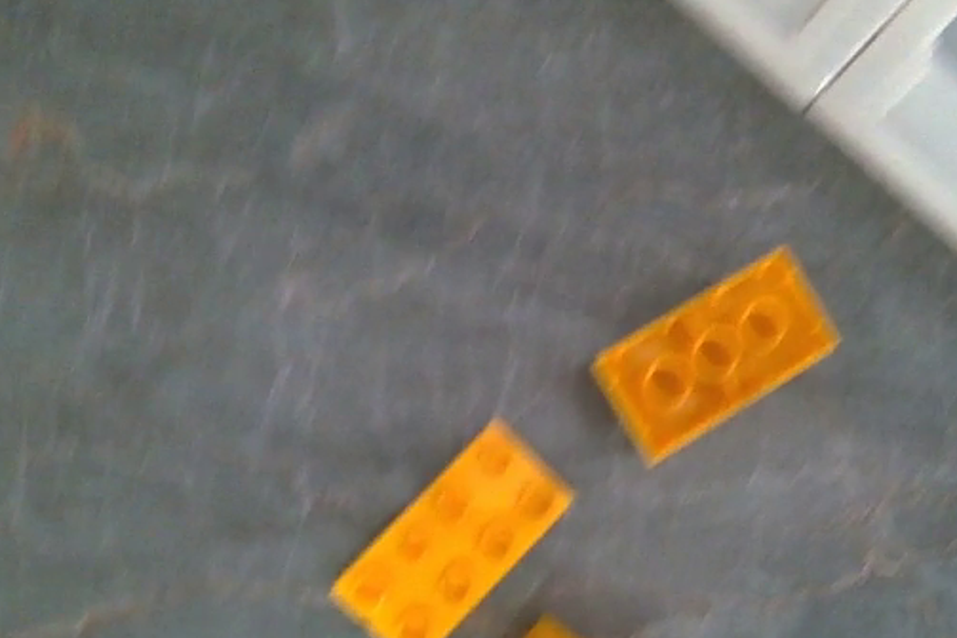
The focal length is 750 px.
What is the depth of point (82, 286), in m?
0.20
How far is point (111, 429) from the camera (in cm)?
20.3
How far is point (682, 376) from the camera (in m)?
0.20
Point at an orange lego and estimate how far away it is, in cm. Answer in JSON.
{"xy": [746, 334], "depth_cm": 20.7}
